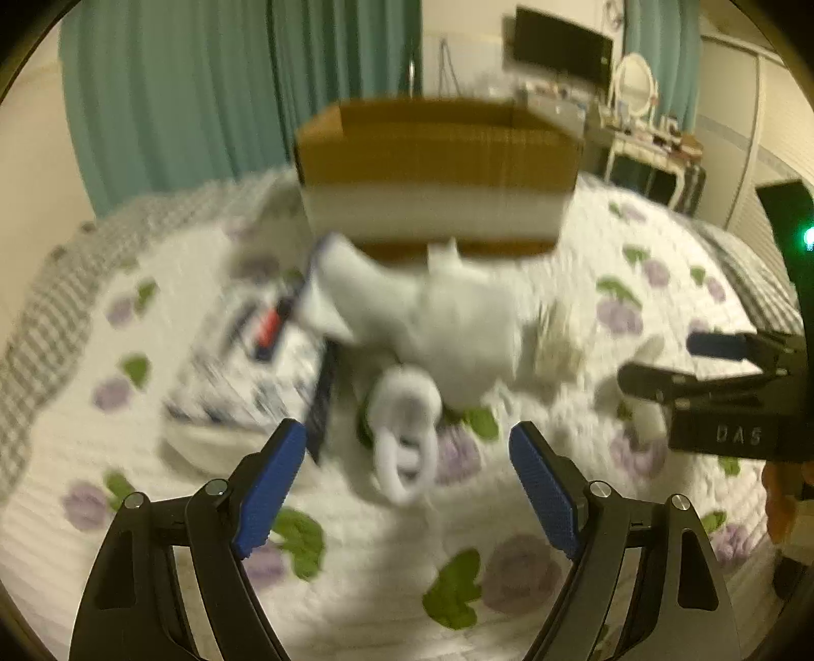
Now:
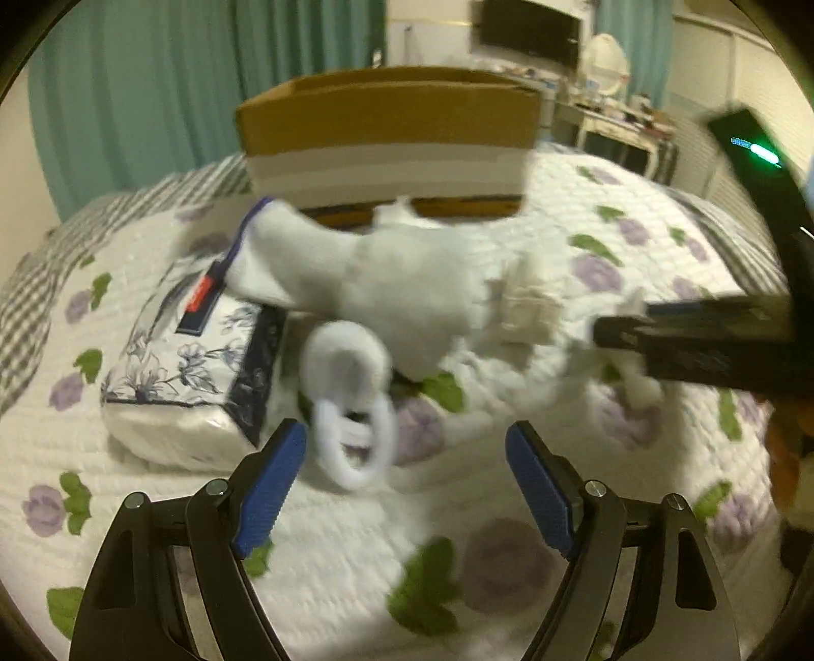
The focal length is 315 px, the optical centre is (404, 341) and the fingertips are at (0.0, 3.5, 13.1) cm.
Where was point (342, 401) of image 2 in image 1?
[398, 431]
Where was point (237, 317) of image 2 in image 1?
[304, 350]
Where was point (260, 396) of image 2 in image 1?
[323, 421]
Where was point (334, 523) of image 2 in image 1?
[382, 533]
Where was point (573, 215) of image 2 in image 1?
[602, 257]
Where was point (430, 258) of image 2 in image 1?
[480, 310]
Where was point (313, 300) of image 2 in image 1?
[374, 338]
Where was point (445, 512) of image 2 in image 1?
[475, 527]
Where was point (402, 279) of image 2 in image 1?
[455, 326]
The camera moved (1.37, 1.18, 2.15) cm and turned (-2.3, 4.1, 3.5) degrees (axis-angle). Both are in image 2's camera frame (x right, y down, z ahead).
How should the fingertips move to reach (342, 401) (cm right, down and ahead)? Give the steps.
Match in image 1: (398, 431)
Lens distortion: small
Corrected for the turn = (398, 431) rotated by (2.3, -4.1, -3.5) degrees = (381, 419)
Disparity in x = 381 - 342 = 39 px
Pixels from centre = 381 - 404 = -23 px
Depth = (focal length × move right - pixels from centre × move ahead) / disparity = (315 × 1.37 - (-23) × 2.15) / 39 = (431.55 - (-49.45)) / 39 = 481 / 39 = 12.3 cm
Right of the camera = (x - centre x) × depth / focal length = (342 - 404) × 12.3 / 315 = -2.4 cm
Down from the camera = (y - centre y) × depth / focal length = (401 - 341) × 12.3 / 315 = 2.3 cm
Offset = (right, down, depth) - fingertips = (-2.4, 2.3, 12.3) - (0.0, 3.5, 13.1) = (-2.4, -1.2, -0.8) cm
Is that point where the fingertips would close? maybe
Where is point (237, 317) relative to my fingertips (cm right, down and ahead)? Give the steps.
Match in image 1: (304, 350)
Lens distortion: too large to triangulate
Depth ≈ 12.0 cm
Right of the camera ≈ -7.1 cm
Down from the camera ≈ -1.0 cm
Offset = (right, down, depth) - fingertips = (-7.1, -1.0, 12.0) - (0.0, 3.5, 13.1) = (-7.1, -4.5, -1.1) cm
Is that point where the fingertips would close? no
